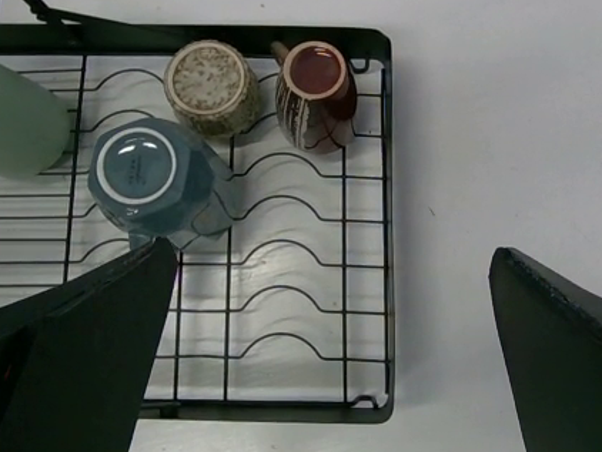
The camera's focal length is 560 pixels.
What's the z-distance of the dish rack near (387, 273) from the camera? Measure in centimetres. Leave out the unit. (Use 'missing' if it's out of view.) 45.3
